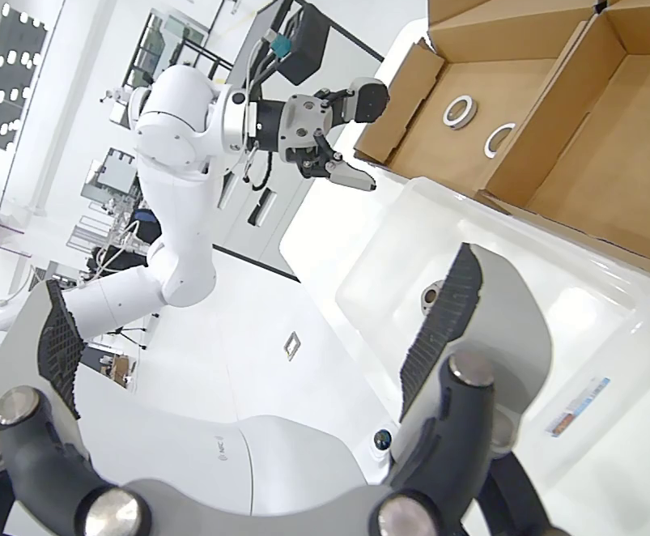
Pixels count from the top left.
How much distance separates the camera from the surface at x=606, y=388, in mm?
312 millimetres
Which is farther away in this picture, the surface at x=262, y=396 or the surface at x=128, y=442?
The surface at x=262, y=396
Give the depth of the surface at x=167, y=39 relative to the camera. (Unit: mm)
4744 millimetres
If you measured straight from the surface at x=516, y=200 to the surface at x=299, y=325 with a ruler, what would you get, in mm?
1804 millimetres
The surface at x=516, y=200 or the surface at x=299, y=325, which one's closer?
The surface at x=516, y=200
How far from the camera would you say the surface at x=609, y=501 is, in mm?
324 millimetres
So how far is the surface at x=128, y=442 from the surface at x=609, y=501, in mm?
448 millimetres
